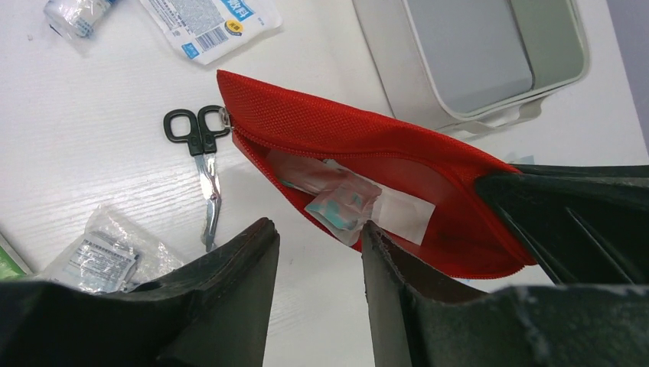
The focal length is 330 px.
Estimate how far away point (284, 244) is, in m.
0.35
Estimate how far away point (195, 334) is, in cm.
6.3
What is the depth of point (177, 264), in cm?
31.1
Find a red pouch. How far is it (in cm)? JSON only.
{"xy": [285, 120], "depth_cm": 12.7}
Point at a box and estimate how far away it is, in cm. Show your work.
Position in the image: (474, 56)
Edge pixels: (376, 66), (588, 66)
Size in pixels = 588 − 376 = 212 px
Real size ≈ 27.0 cm
Depth = focal length × real size ÷ size in pixels = 330 × 27.0 ÷ 212 = 42.0 cm
